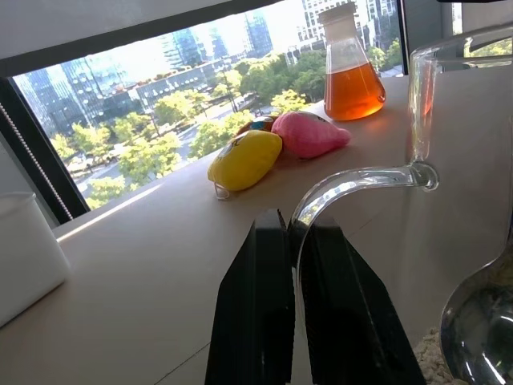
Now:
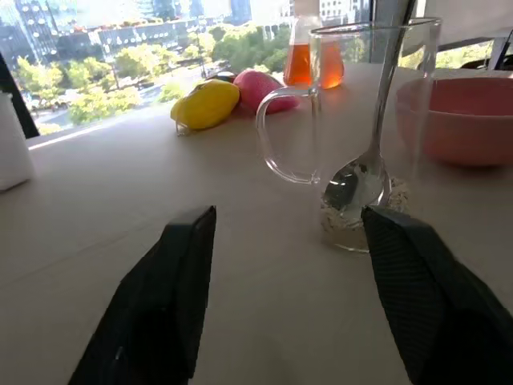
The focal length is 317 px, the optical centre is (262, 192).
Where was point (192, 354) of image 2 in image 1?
on the gripper
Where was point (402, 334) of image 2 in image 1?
on the gripper
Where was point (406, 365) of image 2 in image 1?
on the gripper
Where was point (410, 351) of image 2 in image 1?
on the gripper
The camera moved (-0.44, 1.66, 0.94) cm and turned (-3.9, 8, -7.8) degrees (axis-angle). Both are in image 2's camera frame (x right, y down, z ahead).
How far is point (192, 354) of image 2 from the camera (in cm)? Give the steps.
In image 1: it moves with the camera, so can't triangulate
Estimated depth ~ 8.5 cm
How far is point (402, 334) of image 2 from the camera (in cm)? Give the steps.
In image 1: it moves with the camera, so can't triangulate
Estimated depth ~ 7.5 cm
